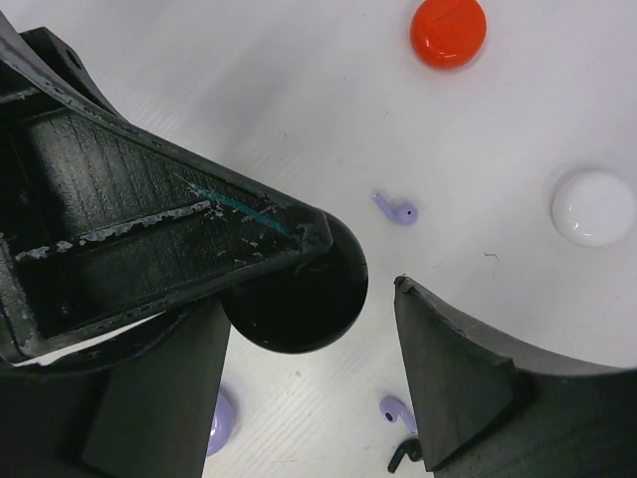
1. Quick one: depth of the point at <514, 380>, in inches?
2.4
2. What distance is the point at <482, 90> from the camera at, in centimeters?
26.7
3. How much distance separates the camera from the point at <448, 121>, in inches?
10.6
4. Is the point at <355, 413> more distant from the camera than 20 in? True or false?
false
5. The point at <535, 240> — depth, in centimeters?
26.7
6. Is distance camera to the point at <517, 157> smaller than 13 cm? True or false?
false
